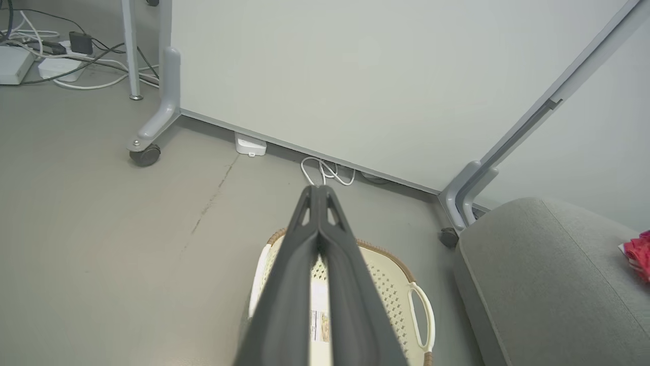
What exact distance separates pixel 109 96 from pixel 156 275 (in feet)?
2.069

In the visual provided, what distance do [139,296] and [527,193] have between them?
1.174 metres

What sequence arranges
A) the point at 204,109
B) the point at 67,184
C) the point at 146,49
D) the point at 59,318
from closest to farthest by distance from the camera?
the point at 59,318, the point at 67,184, the point at 204,109, the point at 146,49

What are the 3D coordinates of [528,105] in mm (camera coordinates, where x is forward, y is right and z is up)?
(677, 570, 194)

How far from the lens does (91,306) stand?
38.3cm

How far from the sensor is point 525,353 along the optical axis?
0.421 meters

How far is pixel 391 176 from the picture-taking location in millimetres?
853

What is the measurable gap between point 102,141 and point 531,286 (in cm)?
102.3

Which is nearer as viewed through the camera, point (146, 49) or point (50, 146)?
point (50, 146)

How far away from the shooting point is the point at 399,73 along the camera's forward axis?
631mm

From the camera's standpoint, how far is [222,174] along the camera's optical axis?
688 mm

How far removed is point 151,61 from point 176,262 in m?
0.892

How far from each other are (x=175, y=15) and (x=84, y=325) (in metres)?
0.634

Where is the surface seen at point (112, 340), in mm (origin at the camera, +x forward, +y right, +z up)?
(364, -329, -258)

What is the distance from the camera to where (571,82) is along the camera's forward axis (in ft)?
2.072

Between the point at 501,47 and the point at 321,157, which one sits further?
the point at 321,157

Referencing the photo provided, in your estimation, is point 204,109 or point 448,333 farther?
point 204,109

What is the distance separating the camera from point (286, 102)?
0.689 metres

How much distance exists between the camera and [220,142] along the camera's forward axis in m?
0.776

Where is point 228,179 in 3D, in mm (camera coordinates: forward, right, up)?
(683, -265, -12)

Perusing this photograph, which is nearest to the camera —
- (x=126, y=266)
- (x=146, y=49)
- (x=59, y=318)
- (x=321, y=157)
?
(x=59, y=318)

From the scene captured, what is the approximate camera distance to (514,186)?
0.872 metres

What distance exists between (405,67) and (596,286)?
1.860 ft
